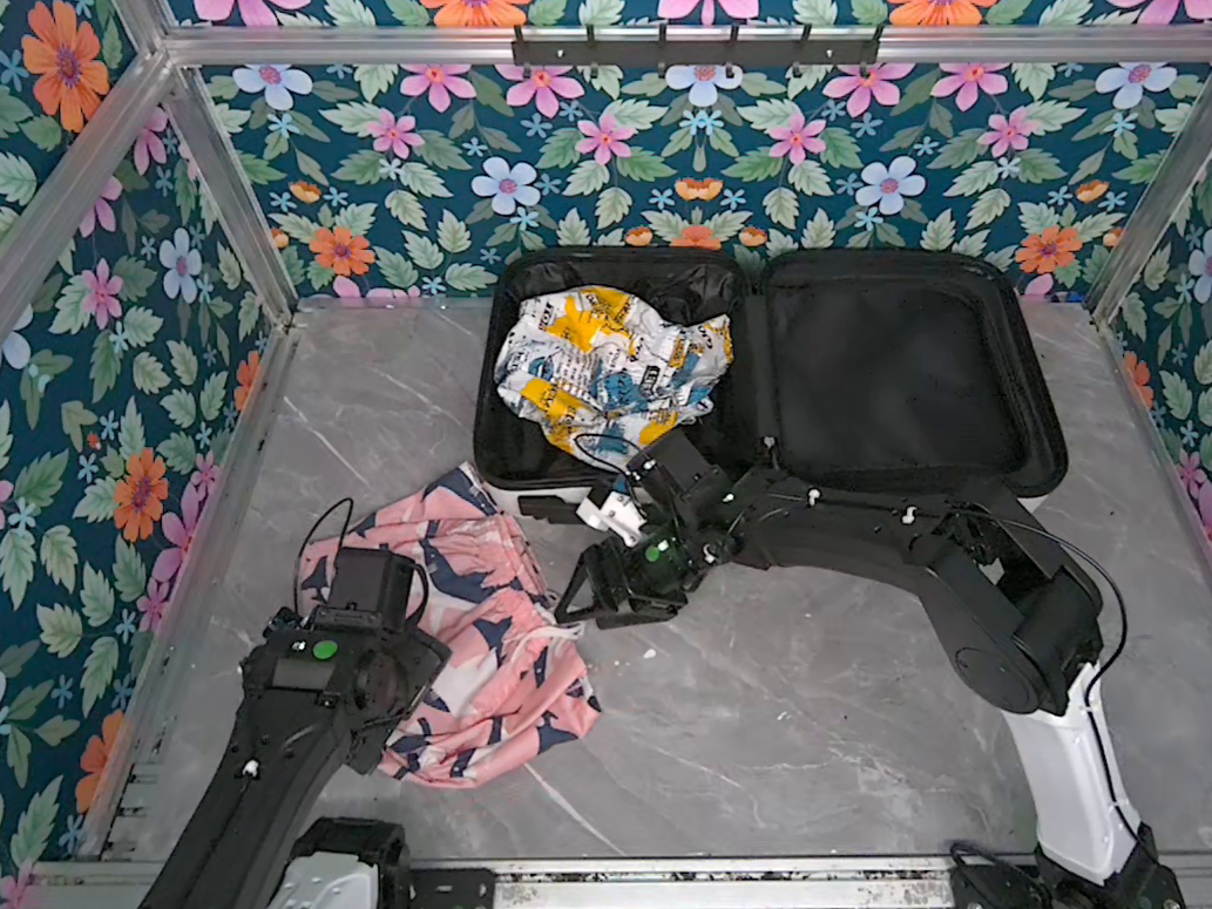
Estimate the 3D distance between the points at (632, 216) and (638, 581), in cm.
52.4
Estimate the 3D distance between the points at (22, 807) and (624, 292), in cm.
80.9
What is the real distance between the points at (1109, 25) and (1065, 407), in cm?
45.8
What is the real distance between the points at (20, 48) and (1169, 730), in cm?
125.9
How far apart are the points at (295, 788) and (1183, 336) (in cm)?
110.3
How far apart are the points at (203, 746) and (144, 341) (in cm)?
43.8
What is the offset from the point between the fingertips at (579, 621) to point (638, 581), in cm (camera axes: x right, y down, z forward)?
6.3, -5.6, -6.2
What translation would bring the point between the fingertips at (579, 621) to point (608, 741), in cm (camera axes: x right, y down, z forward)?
3.2, 11.0, -3.6
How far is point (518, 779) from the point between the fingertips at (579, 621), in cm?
15.8
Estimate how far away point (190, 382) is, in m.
1.049
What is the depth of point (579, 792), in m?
0.824
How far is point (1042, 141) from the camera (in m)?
1.053
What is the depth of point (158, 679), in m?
0.929
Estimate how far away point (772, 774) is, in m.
0.832
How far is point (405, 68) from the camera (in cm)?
98.5
